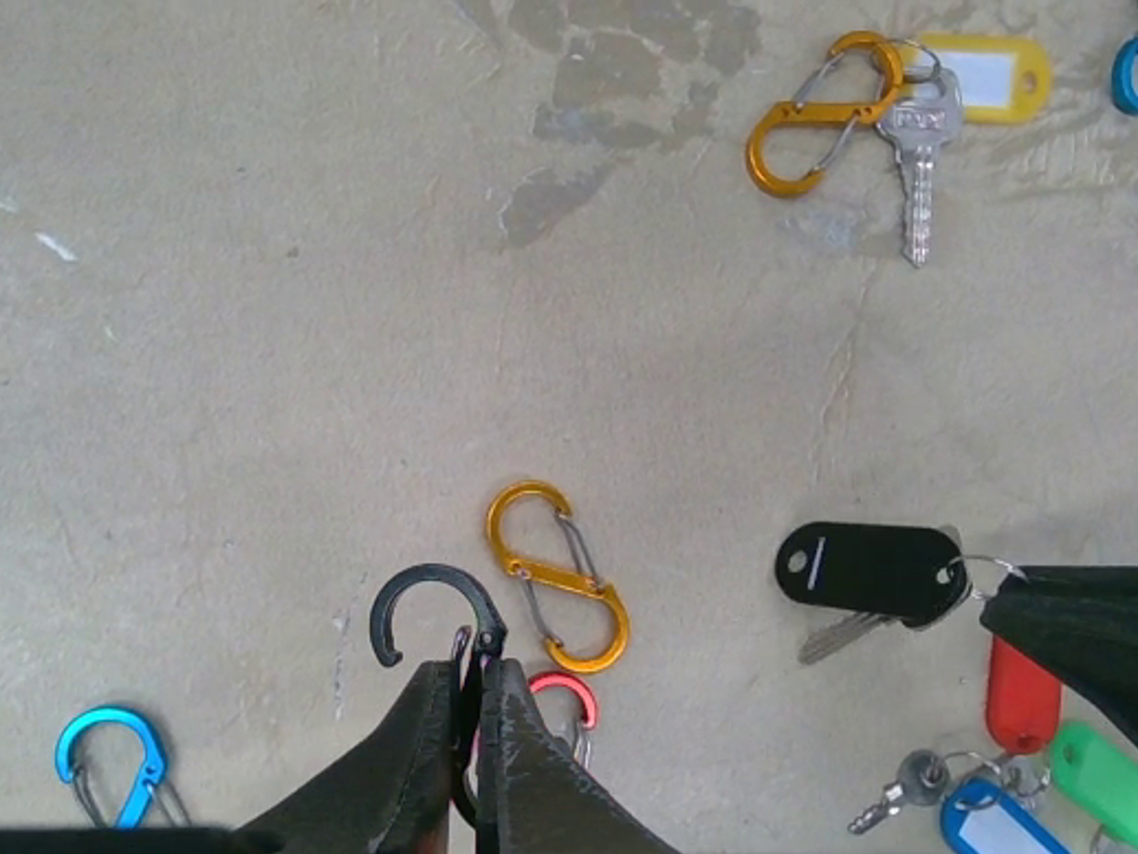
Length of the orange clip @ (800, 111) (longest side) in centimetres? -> 5.3
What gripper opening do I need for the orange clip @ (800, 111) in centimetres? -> 1.9
